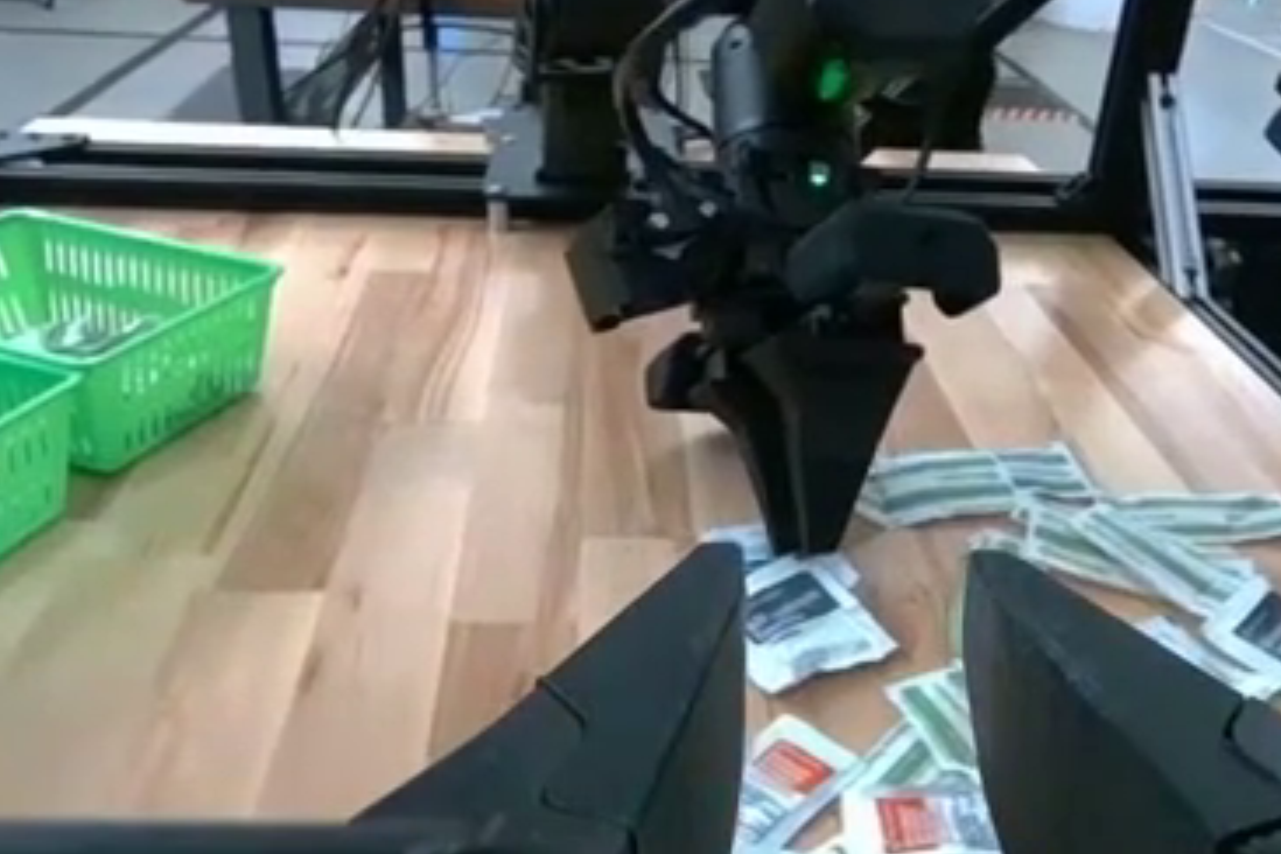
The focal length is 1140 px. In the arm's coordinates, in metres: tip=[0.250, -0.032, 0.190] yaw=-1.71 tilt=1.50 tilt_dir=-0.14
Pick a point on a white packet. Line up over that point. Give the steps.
White packet: pixel (803, 768)
Going straight down, the gripper lands: below the image
Offset right in the image ≈ 0.009 m
Offset up in the image ≈ 0.181 m
Image right, in the arm's axes = (cos(yaw), sin(yaw)) = (cos(-1.71), sin(-1.71)) = (-0.139, -0.990)
Image up, in the arm's axes = (-sin(yaw), cos(yaw)) = (0.990, -0.139)
Move = offset right * image right + offset up * image up = 0.009 * (-0.139, -0.990) + 0.181 * (0.990, -0.139) = (0.178, -0.034) m
New position = tip + move = (0.250, -0.032) + (0.178, -0.034) = (0.428, -0.066) m
Distance to move = sqrt(0.178^2 + (-0.034)^2) = 0.181 m
Lined up before the move (within 0.02 m)? 0.181 >= 0.02, so no
